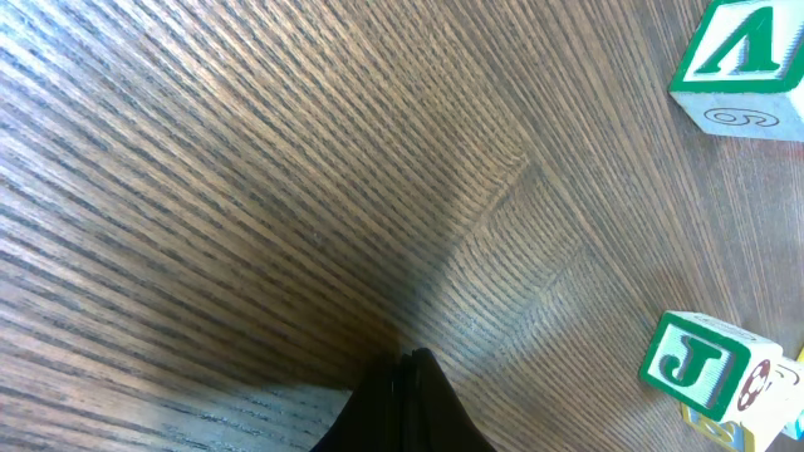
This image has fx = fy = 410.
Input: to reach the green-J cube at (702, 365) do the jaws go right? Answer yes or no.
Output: Yes.
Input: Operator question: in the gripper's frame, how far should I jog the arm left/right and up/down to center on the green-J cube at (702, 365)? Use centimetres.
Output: Right 10.8 centimetres, then down 3.7 centimetres.
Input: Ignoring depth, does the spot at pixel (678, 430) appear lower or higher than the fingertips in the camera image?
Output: Lower.
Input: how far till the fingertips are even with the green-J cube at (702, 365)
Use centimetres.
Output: 3.8 centimetres.
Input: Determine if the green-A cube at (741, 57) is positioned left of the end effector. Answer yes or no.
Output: No.
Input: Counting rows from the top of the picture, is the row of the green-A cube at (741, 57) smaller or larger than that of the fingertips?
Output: Smaller.
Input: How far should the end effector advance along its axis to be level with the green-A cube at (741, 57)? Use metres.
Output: 0.046 metres.
